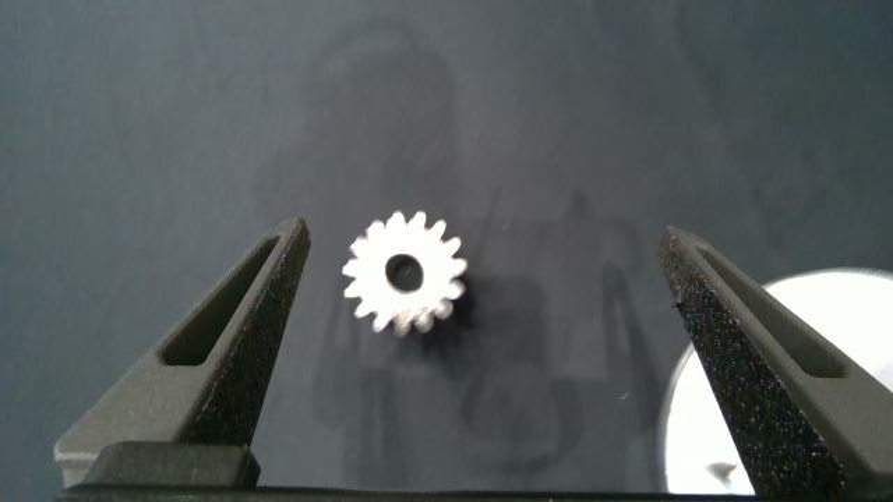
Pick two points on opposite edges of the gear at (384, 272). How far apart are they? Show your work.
Physical span ≈ 4.2 cm
Edge pixels: (342, 270), (458, 276)
Span in pixels = √((458 − 342)² + (276 − 270)²) = 116 px
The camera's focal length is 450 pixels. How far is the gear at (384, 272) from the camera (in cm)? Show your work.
Distance from the camera = focal length × physical span / span in pixels = 450 × 4.2 / 116 = 16.3 cm
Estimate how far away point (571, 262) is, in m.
0.18
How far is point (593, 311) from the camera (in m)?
0.18
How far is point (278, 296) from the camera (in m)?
0.10
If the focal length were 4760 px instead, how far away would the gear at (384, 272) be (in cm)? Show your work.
Distance from the camera = focal length × physical span / span in pixels = 4760 × 4.2 / 116 = 172.3 cm
